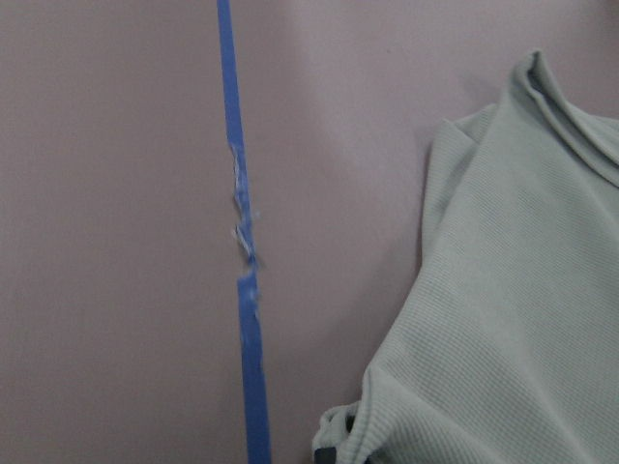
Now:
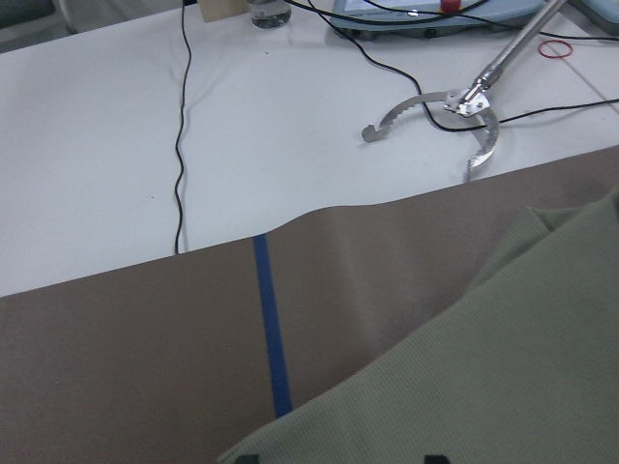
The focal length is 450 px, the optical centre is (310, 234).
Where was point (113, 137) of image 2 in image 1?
out of view
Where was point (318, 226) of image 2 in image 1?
out of view
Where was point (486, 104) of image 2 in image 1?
out of view
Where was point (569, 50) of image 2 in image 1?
out of view
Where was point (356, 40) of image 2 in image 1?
out of view
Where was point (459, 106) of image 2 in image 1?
out of view
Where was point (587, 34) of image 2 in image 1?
out of view
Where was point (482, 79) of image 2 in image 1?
out of view
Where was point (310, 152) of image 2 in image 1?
out of view
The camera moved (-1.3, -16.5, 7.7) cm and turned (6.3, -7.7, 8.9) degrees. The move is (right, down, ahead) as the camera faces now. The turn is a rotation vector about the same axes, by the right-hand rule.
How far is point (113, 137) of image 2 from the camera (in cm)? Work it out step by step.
Same point in image 1: out of view, so can't triangulate
Estimated depth ≈ 61.8 cm
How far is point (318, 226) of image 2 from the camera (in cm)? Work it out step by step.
Same point in image 1: out of view, so can't triangulate
Estimated depth ≈ 32.9 cm
